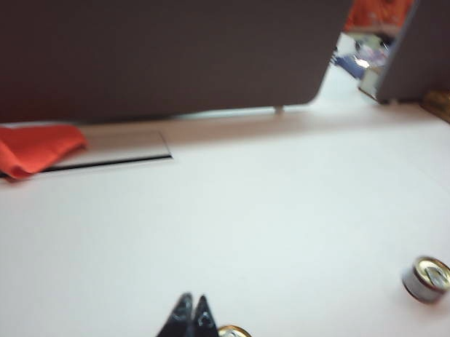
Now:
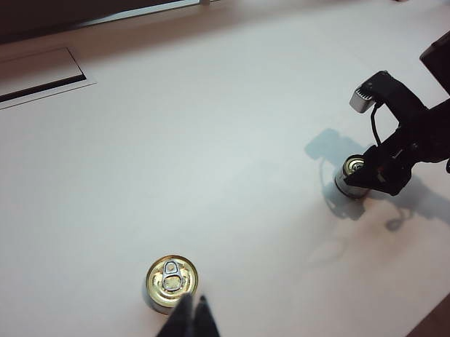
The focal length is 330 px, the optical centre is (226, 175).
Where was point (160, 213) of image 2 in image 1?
[221, 287]
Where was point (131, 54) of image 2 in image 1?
[212, 144]
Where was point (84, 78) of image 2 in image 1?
[170, 157]
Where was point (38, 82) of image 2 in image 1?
[132, 155]
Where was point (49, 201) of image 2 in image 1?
[120, 256]
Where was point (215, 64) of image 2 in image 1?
[285, 161]
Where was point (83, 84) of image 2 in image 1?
[168, 162]
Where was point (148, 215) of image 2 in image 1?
[210, 286]
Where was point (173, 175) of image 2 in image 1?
[238, 252]
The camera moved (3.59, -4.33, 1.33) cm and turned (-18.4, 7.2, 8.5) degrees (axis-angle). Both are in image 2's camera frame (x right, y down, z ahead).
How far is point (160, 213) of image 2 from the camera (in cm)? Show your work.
Match in image 1: (221, 287)
Lens distortion: small
Corrected for the turn = (221, 287) rotated by (18.4, -7.2, -8.5) degrees = (189, 180)
Parallax in y = 180 − 213 = -33 px
Pixels from centre = 180 − 175 = 5 px
Depth = (focal length × move down − pixels from centre × move ahead) / parallax = (330 × (-4.33) − 5 × 1.33) / (-33) = (-1428.9 − 6.65) / (-33) = -1435.55 / (-33) = 43.5 cm
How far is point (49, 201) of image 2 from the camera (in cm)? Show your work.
Match in image 1: (120, 256)
Lens distortion: small
Corrected for the turn = (120, 256) rotated by (18.4, -7.2, -8.5) degrees = (82, 168)
Parallax in x = 82 − 49 = 33 px
Pixels from centre = 82 − 226 = -144 px
Depth = (focal length × move right − pixels from centre × move ahead) / parallax = (330 × 3.59 − (-144) × 1.33) / 33 = (1184.7 − (-191.52)) / 33 = 1376.22 / 33 = 41.7 cm
